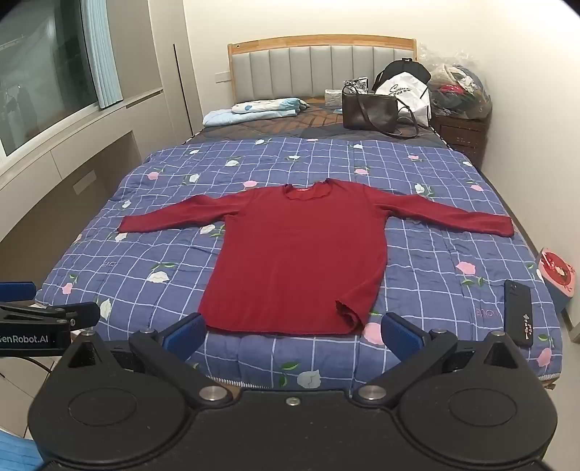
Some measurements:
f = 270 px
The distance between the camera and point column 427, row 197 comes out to 75 cm.
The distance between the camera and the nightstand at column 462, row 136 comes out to 171 cm.
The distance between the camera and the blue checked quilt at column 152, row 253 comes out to 67 cm.
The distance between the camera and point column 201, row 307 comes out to 52 cm.
